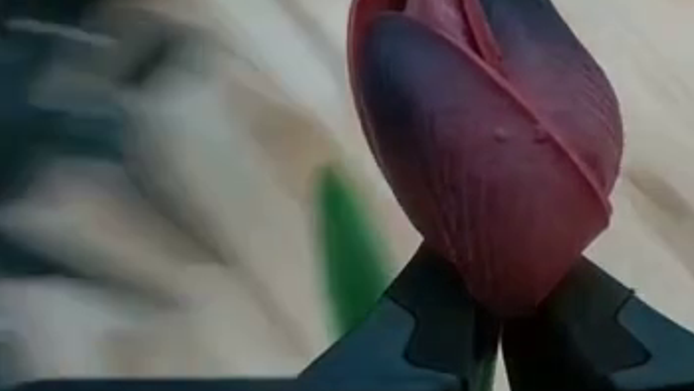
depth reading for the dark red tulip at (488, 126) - 8 centimeters.
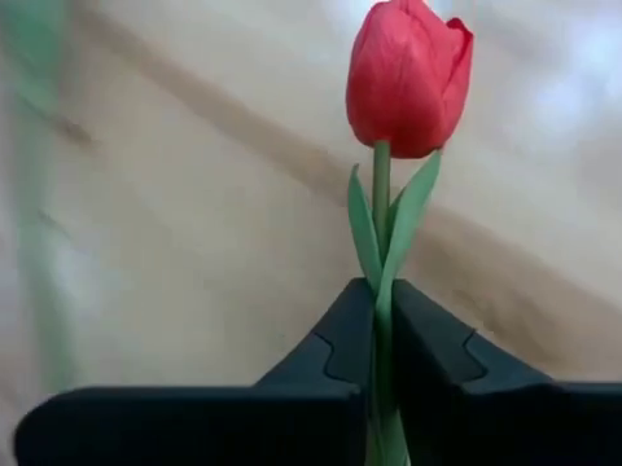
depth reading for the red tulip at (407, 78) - 11 centimeters.
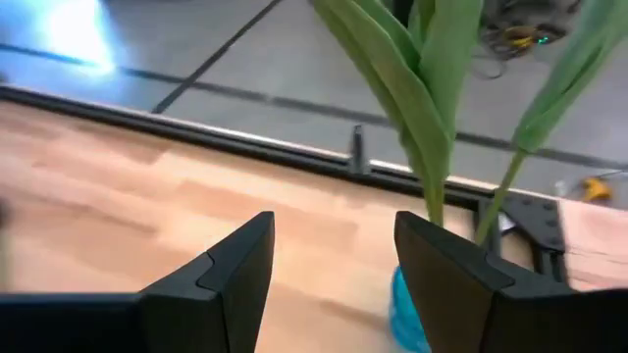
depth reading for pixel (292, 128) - 176 centimeters.
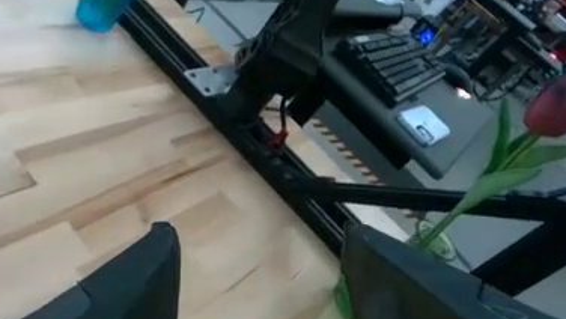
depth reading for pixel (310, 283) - 57 centimeters.
